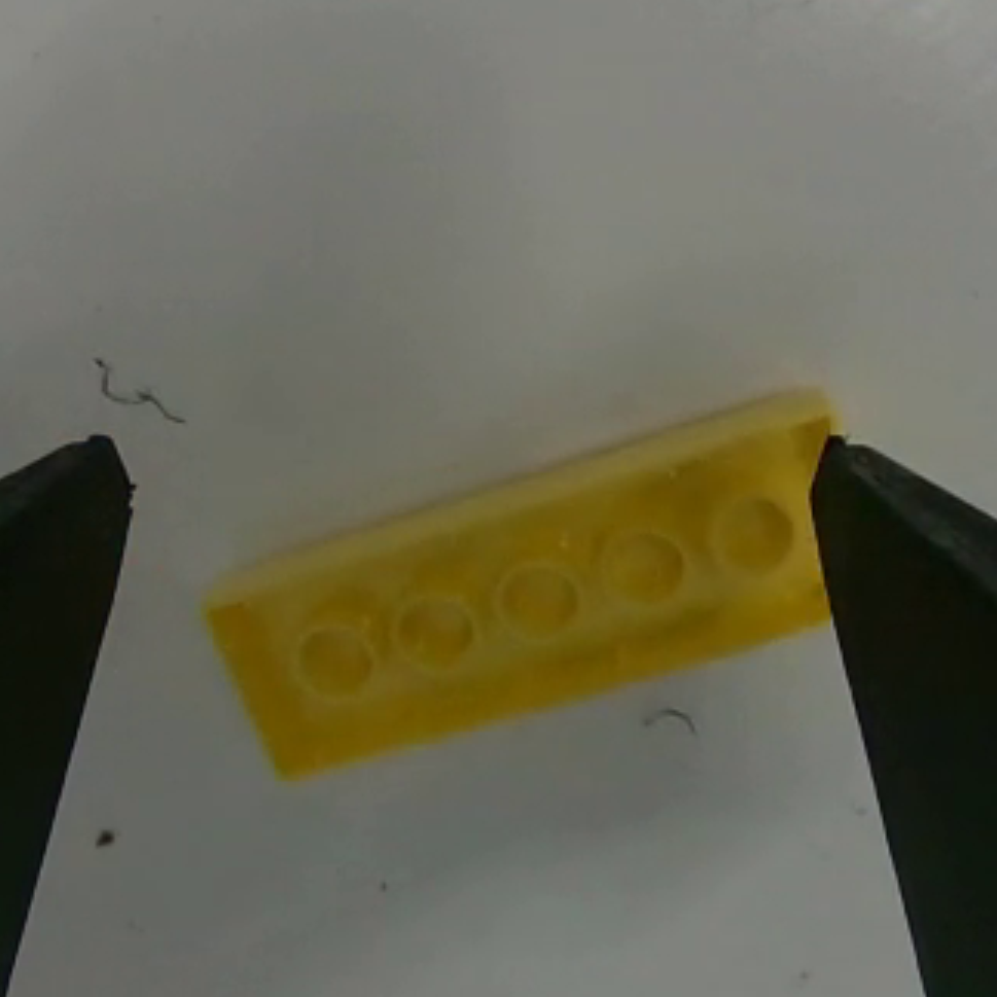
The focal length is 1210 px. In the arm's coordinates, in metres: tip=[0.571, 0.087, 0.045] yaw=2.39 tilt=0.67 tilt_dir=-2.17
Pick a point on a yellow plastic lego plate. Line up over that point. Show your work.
Yellow plastic lego plate: at (581, 578)
Spot straight below the gripper: (496, 414)
Error right in the image ≈ 0.013 m
Error up in the image ≈ -0.022 m
Image right, in the arm's axes = (cos(yaw), sin(yaw)) = (cos(2.39), sin(2.39)) = (-0.731, 0.683)
Image up, in the arm's axes = (-sin(yaw), cos(yaw)) = (-0.683, -0.731)
Move = error right × image right + error up × image up = 0.013 × (-0.731, 0.683) + (-0.022) × (-0.683, -0.731) = (0.006, 0.025) m
Target = tip + move = (0.571, 0.087) + (0.006, 0.025) = (0.577, 0.112) m
Length of the move = √(0.006² + 0.025²) = 0.026 m
Already lined up (within 0.02 m)? 0.026 ≥ 0.02, so no
